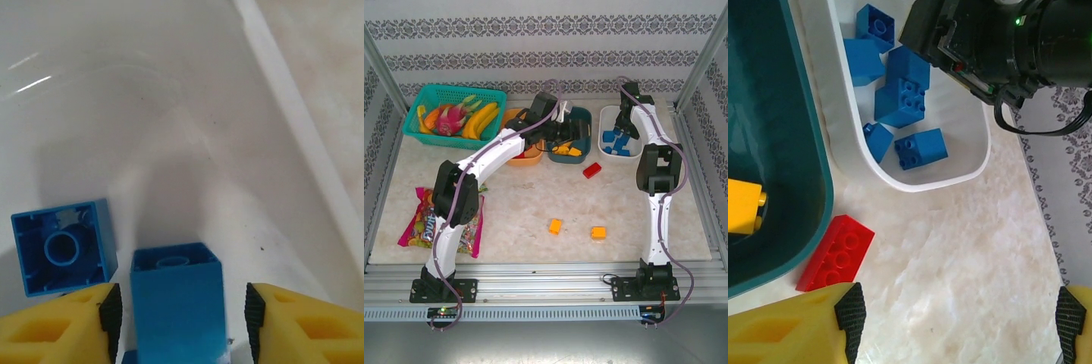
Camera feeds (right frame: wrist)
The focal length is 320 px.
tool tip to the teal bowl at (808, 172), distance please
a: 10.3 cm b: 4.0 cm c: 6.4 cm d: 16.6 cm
d
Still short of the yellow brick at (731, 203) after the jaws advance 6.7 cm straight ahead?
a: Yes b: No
a
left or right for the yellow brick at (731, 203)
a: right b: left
b
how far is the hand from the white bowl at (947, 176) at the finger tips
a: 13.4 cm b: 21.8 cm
b
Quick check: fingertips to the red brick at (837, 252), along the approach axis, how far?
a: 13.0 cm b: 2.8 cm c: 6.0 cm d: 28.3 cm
a
